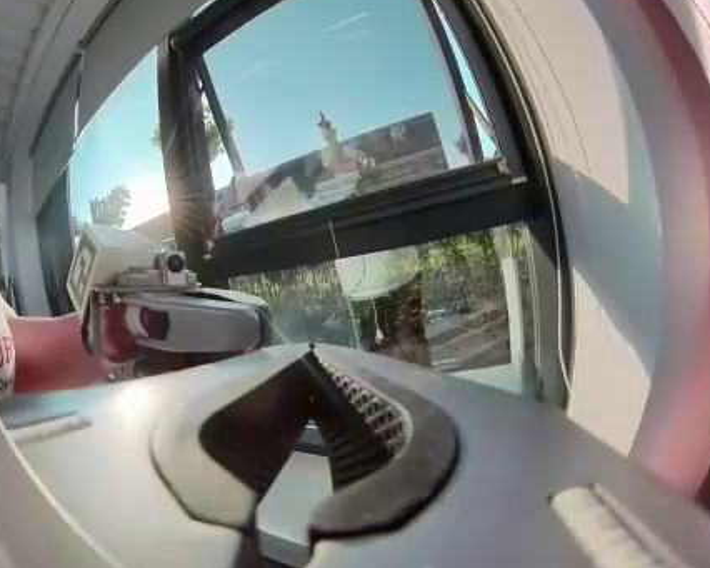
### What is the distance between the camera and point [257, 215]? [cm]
62.7 centimeters.

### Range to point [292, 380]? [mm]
97 millimeters.

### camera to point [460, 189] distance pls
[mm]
465 millimeters.

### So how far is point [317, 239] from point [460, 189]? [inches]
13.0 inches.

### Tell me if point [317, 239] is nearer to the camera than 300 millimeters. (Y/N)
N.

